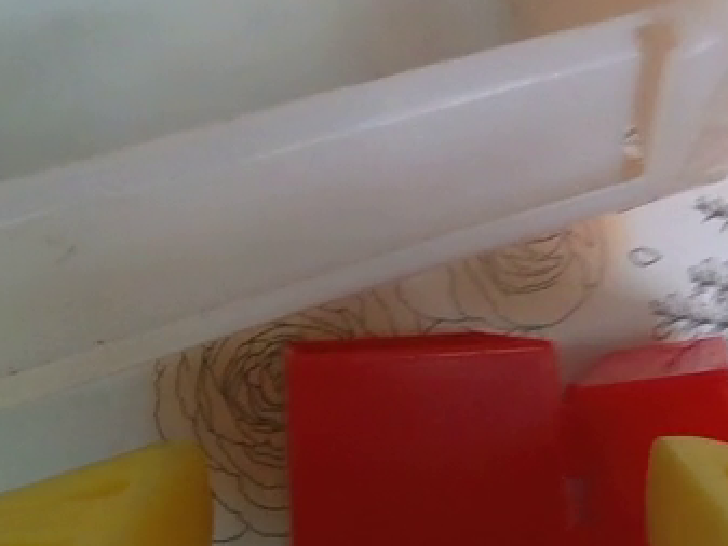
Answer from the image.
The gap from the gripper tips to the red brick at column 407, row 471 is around 0.3 cm.
